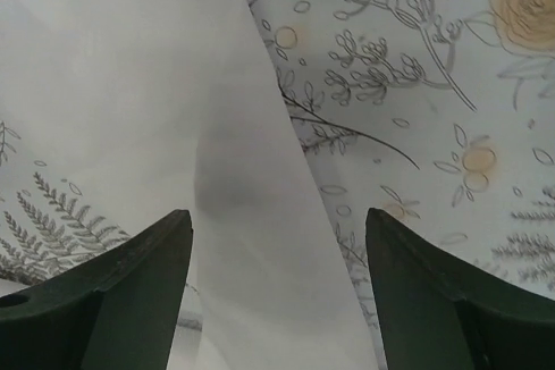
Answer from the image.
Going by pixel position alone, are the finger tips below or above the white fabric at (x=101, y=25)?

Below

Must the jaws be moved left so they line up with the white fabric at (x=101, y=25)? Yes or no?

Yes

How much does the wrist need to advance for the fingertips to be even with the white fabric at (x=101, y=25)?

3.6 inches

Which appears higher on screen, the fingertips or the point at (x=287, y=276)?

The fingertips

